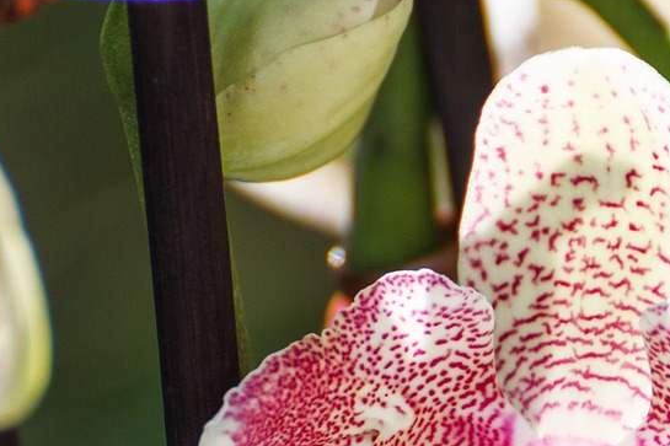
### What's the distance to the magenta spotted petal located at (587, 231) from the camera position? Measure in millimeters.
199 mm

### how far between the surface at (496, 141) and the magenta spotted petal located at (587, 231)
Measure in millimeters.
12 mm

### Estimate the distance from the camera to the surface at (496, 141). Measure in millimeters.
193 mm

